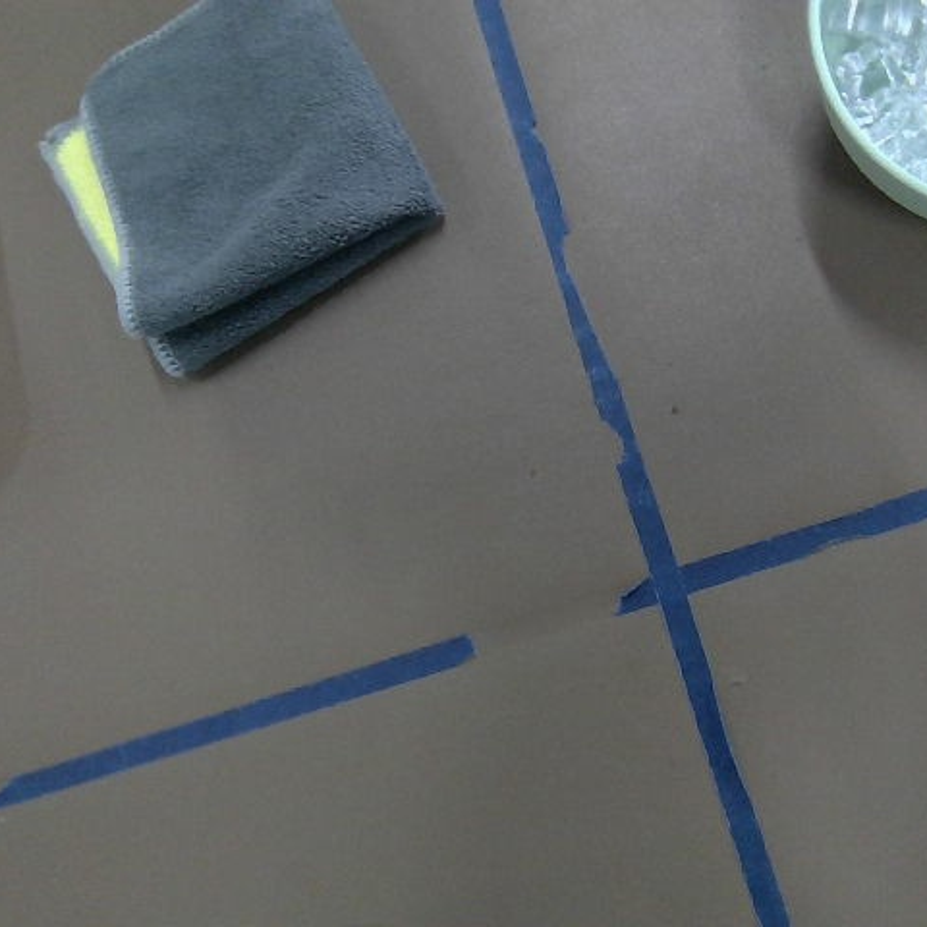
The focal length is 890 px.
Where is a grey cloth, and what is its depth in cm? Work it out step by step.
Position in the image: (259, 165)
Endpoints: (118, 235), (373, 78)
Size in pixels = sqrt((373 - 118)^2 + (235 - 78)^2) = 299 px
True size: about 11.3 cm
Depth = focal length * true size / size in pixels = 890 * 11.3 / 299 = 33.6 cm
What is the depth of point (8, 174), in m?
0.367
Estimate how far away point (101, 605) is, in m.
0.337
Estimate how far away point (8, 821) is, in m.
0.332
